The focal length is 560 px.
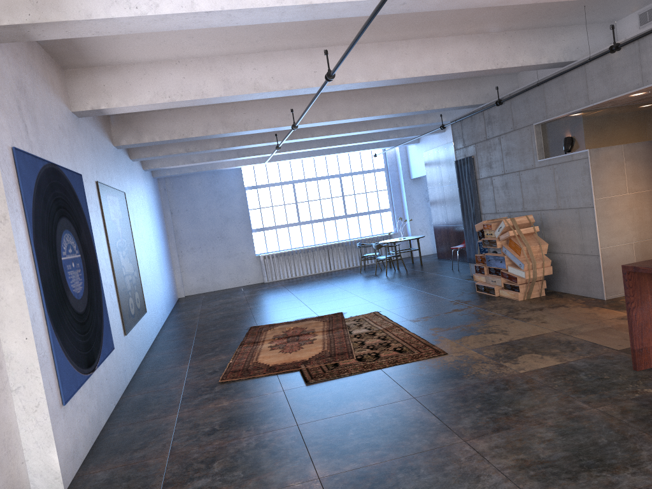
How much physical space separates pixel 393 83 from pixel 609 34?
11.1 ft

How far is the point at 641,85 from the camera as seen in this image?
265 inches

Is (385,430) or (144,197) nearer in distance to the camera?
(385,430)

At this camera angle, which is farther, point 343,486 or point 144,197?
point 144,197

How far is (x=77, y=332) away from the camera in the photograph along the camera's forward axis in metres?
5.36

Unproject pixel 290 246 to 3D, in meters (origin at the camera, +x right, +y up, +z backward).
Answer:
(-1.87, 0.34, -17.77)

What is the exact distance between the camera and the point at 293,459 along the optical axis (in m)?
4.29

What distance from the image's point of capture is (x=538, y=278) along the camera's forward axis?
8.93 metres

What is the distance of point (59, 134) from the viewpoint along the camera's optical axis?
600 centimetres

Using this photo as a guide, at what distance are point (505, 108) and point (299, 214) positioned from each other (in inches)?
361

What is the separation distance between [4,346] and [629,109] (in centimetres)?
824

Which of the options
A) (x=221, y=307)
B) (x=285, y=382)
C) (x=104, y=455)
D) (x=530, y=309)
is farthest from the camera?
(x=221, y=307)

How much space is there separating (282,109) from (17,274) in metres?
6.68

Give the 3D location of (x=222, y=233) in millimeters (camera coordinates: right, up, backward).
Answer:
(-3884, 715, -17177)

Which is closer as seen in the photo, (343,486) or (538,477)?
(538,477)

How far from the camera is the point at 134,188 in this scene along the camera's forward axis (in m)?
11.1

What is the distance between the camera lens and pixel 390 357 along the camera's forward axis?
6.67 meters

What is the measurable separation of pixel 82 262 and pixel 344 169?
41.6ft

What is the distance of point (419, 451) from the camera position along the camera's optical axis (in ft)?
13.5

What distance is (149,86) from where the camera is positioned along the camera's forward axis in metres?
6.94

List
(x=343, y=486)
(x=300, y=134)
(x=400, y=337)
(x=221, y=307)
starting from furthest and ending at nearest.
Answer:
(x=221, y=307), (x=300, y=134), (x=400, y=337), (x=343, y=486)

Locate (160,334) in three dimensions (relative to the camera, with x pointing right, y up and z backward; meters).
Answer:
(-3.65, -1.49, -10.83)

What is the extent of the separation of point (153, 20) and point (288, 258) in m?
13.3
